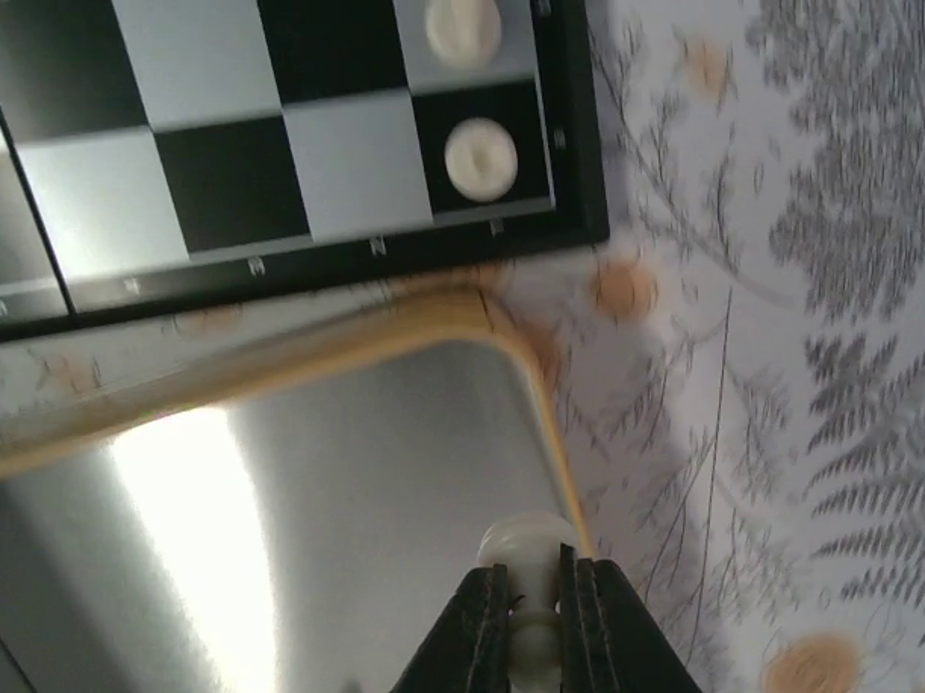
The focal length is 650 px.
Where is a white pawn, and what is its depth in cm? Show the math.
Position in the image: (465, 34)
Opposite edges: (427, 34), (500, 34)
Apparent span = 500 - 427 = 73 px
Real span: about 1.7 cm
Distance from the camera = focal length * real span / apparent span = 650 * 1.7 / 73 = 15.1 cm
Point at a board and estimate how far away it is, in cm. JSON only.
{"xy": [167, 155], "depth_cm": 15.9}
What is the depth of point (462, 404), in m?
0.200
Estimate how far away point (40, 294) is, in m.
0.164
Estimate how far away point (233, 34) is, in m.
0.153
